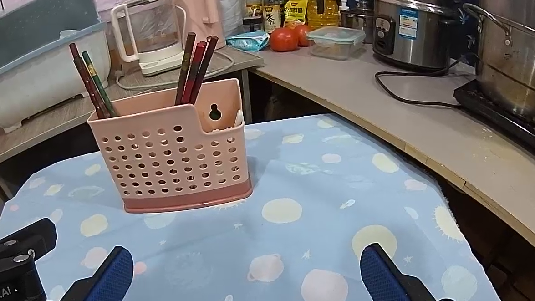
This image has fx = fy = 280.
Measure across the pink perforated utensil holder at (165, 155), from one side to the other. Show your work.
Physical size ≈ 15.7 cm
Edges: (161, 91), (182, 209)
Apparent size = √((182 − 161)² + (209 − 91)²) = 120 px
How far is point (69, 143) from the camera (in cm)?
61.7
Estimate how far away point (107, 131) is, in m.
0.297
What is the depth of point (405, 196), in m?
0.339
